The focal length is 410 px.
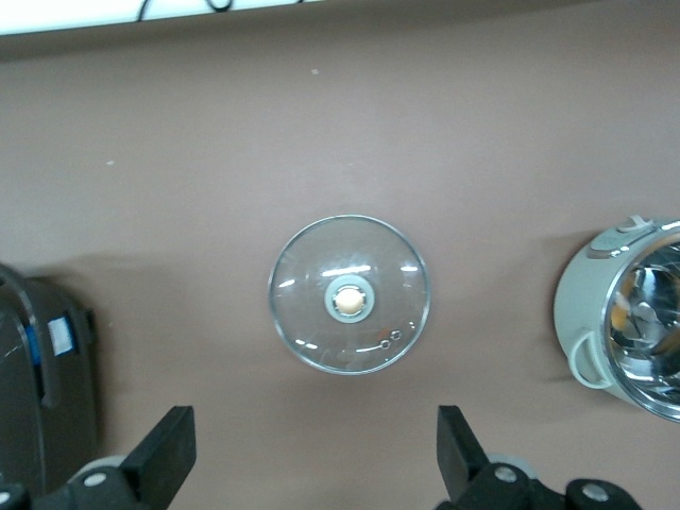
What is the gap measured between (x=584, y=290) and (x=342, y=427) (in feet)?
1.278

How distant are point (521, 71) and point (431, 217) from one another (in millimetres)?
249

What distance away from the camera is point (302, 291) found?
61.7 centimetres

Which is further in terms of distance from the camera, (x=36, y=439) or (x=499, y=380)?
(x=499, y=380)

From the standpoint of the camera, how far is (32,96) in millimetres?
616

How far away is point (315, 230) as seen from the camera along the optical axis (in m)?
0.613

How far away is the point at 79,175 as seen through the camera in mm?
619

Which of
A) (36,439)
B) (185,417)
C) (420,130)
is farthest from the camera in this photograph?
(420,130)

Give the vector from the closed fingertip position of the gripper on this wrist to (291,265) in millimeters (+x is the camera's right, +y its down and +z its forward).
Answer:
(-67, -54, 452)

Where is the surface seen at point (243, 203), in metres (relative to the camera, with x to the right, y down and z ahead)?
(-0.149, -0.084, 0.615)

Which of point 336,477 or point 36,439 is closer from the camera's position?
point 36,439

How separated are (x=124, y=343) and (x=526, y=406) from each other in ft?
2.024

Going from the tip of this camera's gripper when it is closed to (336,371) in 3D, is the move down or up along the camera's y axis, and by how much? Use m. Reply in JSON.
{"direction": "down", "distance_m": 0.105}

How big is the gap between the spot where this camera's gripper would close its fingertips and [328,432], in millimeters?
501

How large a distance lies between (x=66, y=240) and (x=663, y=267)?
2.808ft

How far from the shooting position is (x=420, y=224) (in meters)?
0.610

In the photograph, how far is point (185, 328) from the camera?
0.623 meters

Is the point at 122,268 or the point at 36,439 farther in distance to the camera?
the point at 122,268

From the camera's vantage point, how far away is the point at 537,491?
10.1 cm

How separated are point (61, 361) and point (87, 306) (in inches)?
4.76

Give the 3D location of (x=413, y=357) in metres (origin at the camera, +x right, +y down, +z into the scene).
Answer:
(0.106, 0.147, 0.617)

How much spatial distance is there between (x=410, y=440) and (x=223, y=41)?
0.659m

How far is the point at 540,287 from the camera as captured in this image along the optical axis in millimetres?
609

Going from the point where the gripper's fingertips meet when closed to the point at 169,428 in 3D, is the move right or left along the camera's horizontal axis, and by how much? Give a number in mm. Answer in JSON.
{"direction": "left", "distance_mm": 45}

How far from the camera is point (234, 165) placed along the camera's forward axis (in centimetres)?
61.3

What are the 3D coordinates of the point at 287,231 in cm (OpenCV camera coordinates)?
(-8.3, -4.3, 61.5)

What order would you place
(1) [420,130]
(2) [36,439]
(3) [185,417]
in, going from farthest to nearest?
(1) [420,130] > (2) [36,439] > (3) [185,417]
